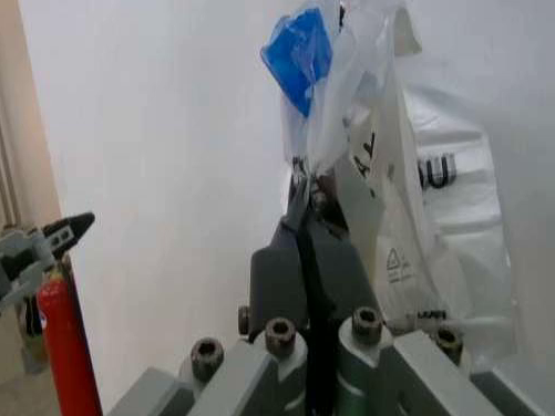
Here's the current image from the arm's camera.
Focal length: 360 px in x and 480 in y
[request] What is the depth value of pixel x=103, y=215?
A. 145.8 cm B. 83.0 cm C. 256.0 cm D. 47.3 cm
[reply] B
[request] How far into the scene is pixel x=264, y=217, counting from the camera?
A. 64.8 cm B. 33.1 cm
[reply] A
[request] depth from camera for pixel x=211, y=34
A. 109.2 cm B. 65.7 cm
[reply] B
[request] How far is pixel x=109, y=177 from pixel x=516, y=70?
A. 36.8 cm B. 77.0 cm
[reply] B
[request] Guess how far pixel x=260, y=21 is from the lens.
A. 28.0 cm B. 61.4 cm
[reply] B
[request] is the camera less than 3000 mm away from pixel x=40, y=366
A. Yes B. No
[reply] A
